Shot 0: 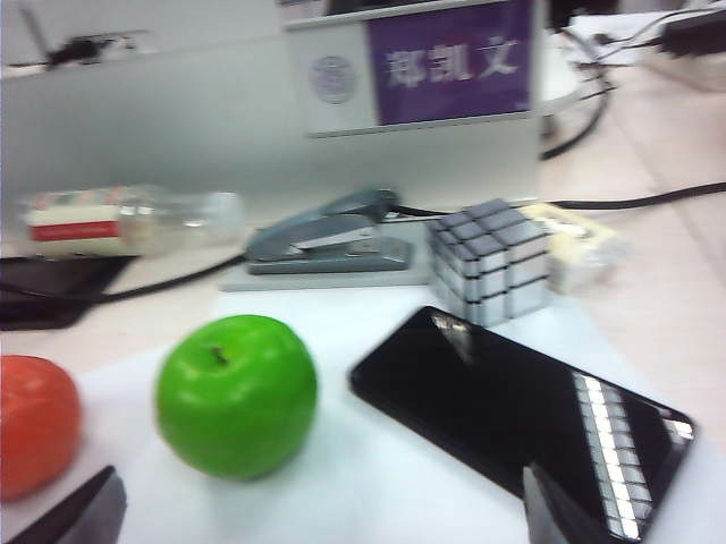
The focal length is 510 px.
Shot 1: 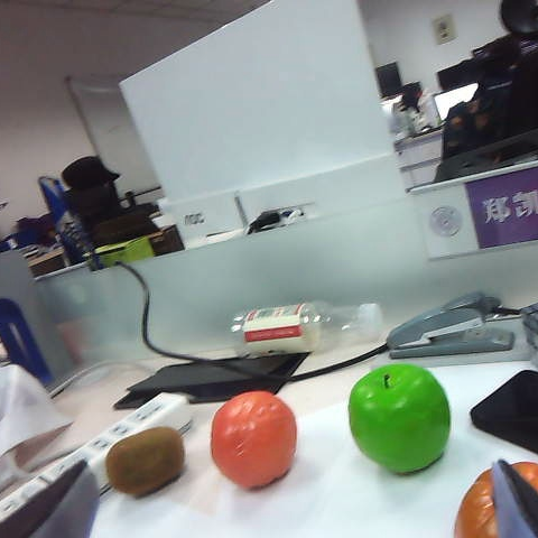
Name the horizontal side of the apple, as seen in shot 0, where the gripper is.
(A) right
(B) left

A

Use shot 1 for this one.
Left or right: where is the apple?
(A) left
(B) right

B

